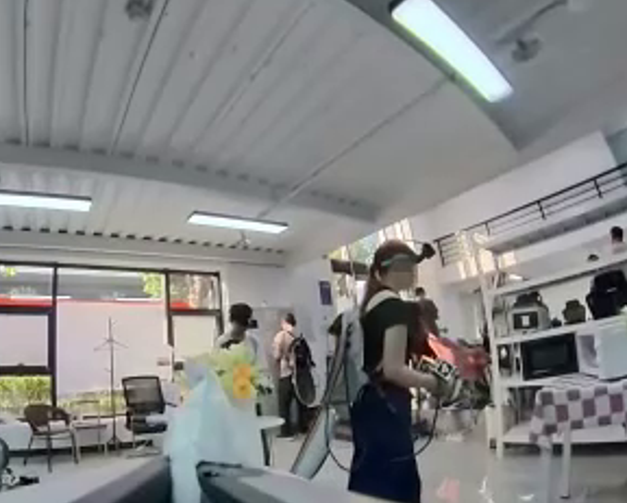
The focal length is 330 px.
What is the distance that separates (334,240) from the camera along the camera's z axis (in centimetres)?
521.6

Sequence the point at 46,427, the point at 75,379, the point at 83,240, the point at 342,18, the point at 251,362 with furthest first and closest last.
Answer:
the point at 83,240 → the point at 75,379 → the point at 46,427 → the point at 342,18 → the point at 251,362

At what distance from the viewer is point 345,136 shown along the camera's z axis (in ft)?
10.31

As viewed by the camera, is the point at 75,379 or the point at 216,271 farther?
the point at 216,271

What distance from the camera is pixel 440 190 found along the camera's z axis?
4353 mm

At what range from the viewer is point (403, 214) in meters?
4.86

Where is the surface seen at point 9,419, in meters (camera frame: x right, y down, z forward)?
(-3.593, 2.090, 2.543)

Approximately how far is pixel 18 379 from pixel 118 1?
426.7cm

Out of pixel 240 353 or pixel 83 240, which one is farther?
pixel 83 240

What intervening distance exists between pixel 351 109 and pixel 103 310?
3.78m

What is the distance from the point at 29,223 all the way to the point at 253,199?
2830 millimetres

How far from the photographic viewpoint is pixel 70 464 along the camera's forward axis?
235.4 centimetres

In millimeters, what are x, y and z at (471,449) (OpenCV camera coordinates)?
(1750, 1902, 3158)

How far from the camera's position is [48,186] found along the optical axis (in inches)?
101.63

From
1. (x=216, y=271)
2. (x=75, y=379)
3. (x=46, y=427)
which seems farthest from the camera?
(x=216, y=271)

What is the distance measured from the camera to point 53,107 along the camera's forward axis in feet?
5.89

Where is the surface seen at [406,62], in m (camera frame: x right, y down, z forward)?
(0.727, -1.334, 2.375)

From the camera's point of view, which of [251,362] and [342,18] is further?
[342,18]

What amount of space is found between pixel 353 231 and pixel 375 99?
2.48 m

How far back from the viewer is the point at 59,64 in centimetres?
153.0

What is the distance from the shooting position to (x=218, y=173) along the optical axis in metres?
3.24

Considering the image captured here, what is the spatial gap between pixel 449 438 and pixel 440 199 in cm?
287.4

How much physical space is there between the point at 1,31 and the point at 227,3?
1.30m
